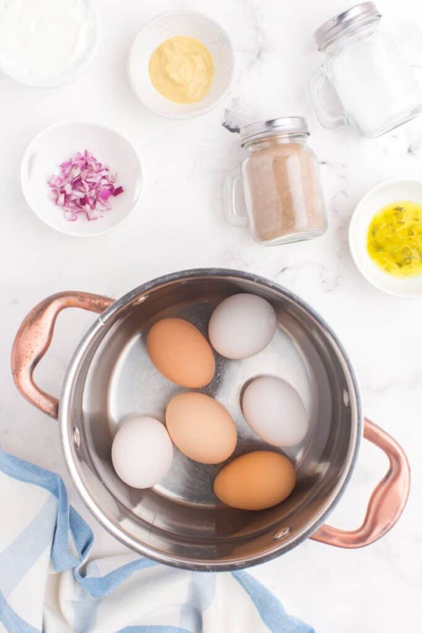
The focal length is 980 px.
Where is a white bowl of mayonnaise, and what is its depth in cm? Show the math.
Position in the image: (180, 63)
Opposite edges: (156, 113), (204, 16)
Size in pixels = √((204 − 156)² + (113 − 16)²) = 108 px
Actual size ≈ 7.9 cm
Distance = focal length × actual size / size in pixels = 980 × 7.9 / 108 = 71.7 cm
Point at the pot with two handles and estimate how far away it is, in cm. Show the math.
Position in the image: (189, 483)
Opposite edges: (15, 341), (401, 512)
Size in pixels = √((401 − 15)² + (512 − 341)²) = 422 px
Actual size ≈ 29.1 cm
Distance = focal length × actual size / size in pixels = 980 × 29.1 / 422 = 67.6 cm
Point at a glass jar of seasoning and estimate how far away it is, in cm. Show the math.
Position in the image: (278, 183)
Opposite edges: (274, 120), (282, 243)
Size in pixels = √((282 − 274)² + (243 − 120)²) = 123 px
Actual size ≈ 8.6 cm
Distance = focal length × actual size / size in pixels = 980 × 8.6 / 123 = 68.5 cm
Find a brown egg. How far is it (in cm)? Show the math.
Position in the image: (256, 480)
Opposite edges: (214, 491), (294, 471)
Size in pixels = √((294 − 214)² + (491 − 471)²) = 82 px
Actual size ≈ 5.7 cm
Distance = focal length × actual size / size in pixels = 980 × 5.7 / 82 = 68.1 cm
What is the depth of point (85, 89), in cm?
71.4
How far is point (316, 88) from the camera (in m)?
0.707
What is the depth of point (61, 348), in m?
0.717
